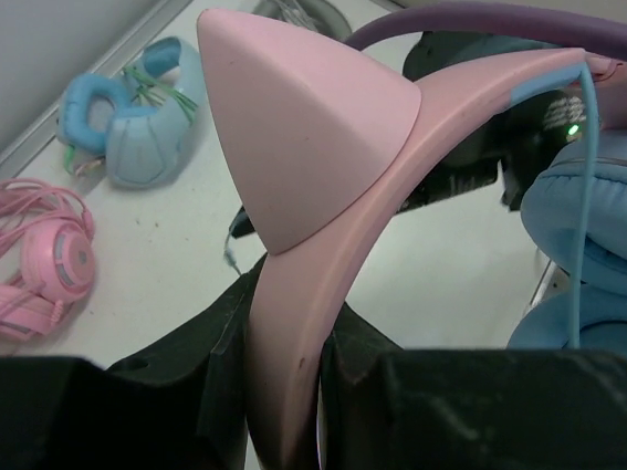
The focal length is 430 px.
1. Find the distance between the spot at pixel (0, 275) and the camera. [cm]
49.5
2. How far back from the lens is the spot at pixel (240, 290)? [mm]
124
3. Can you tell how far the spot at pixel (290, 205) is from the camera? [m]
0.090
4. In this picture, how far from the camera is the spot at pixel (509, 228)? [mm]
634
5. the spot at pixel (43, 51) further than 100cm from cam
no
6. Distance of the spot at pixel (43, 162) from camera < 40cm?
no
